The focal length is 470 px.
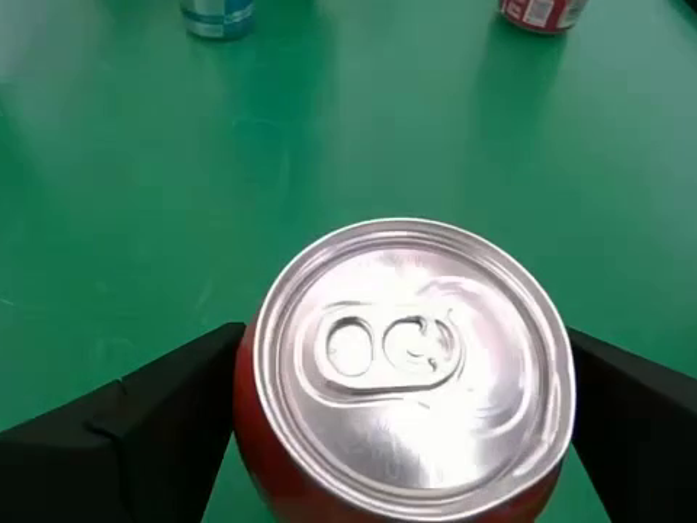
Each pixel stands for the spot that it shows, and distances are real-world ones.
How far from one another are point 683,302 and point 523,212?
0.090 metres

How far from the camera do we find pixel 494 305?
0.280 feet

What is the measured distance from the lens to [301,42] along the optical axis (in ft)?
1.139

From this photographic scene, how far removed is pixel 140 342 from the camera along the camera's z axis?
20.2 centimetres

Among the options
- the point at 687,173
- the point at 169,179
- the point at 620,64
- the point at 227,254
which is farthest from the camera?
the point at 620,64

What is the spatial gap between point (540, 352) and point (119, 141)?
27.1 centimetres

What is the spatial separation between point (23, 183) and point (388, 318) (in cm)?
25.5

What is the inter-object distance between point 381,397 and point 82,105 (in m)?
0.302

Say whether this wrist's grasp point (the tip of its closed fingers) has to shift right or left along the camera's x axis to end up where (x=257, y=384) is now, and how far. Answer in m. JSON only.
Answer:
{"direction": "left", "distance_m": 0.027}

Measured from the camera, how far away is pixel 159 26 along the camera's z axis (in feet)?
1.147

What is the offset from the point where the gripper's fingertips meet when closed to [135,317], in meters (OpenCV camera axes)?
(-0.107, 0.005, 0.100)

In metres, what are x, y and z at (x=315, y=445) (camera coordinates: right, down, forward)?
(-0.005, 0.028, 0.071)

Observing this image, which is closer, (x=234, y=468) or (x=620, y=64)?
(x=234, y=468)

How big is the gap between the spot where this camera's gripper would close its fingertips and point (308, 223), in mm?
148

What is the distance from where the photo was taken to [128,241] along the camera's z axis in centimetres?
23.5

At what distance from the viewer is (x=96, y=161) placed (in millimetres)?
266

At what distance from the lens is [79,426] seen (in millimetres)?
61

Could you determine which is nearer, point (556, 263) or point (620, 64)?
point (556, 263)

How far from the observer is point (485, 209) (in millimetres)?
261

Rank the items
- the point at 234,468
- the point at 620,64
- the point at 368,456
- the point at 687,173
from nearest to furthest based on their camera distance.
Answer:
the point at 368,456 → the point at 234,468 → the point at 687,173 → the point at 620,64

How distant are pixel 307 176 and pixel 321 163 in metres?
0.013

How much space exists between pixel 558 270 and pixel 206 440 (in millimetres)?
204

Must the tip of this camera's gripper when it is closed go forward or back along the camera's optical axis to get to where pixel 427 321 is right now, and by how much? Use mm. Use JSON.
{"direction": "back", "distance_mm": 26}

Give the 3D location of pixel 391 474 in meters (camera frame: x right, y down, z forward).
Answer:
(0.006, 0.032, 0.069)

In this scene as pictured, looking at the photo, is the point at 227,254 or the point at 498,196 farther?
the point at 498,196

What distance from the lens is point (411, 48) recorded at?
352 millimetres

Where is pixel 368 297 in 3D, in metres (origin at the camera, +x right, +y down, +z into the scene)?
(0.004, 0.006, 0.085)
